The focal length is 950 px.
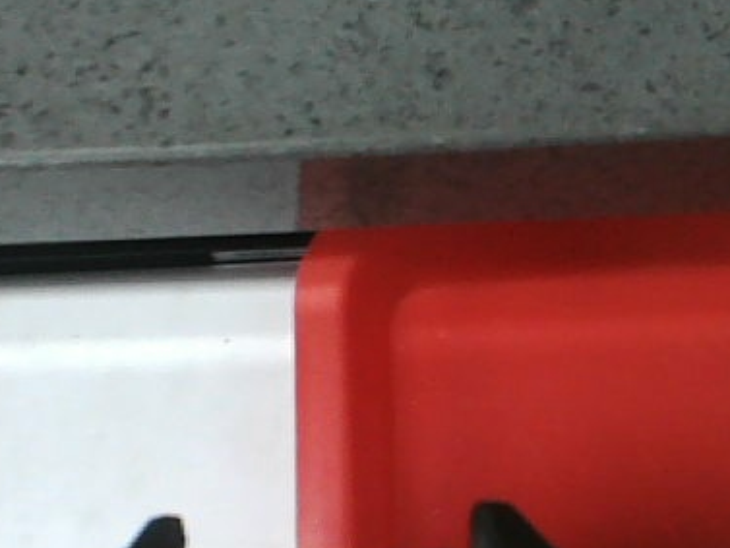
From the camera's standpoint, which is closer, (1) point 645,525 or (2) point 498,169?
(2) point 498,169

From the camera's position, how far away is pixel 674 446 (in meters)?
0.255

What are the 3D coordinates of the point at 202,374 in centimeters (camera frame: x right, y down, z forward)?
(-4.7, 2.9, 27.1)

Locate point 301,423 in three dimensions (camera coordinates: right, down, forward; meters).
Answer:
(-0.016, 0.037, 0.232)

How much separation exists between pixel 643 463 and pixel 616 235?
61 mm

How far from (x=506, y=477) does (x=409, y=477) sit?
0.084 ft

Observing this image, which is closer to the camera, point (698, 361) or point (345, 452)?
point (345, 452)

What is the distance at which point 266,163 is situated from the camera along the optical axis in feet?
0.627

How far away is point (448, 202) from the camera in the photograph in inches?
8.23

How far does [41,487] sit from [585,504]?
149 mm

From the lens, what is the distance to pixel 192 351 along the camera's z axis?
10.75 inches

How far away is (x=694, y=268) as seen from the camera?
0.267 meters

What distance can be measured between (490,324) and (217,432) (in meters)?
0.082

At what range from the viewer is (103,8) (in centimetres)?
20.1

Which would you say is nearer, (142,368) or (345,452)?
(345,452)

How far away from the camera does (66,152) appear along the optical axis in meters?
0.190

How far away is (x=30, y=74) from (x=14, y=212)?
3.5 centimetres

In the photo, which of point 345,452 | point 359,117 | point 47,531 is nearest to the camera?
point 359,117

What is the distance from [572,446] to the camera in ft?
0.838

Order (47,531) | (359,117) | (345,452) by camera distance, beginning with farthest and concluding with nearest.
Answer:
(47,531) → (345,452) → (359,117)

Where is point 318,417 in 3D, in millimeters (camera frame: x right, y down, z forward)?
(-11, 35, 232)

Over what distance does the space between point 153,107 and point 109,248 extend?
101mm

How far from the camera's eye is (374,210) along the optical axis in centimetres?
21.5
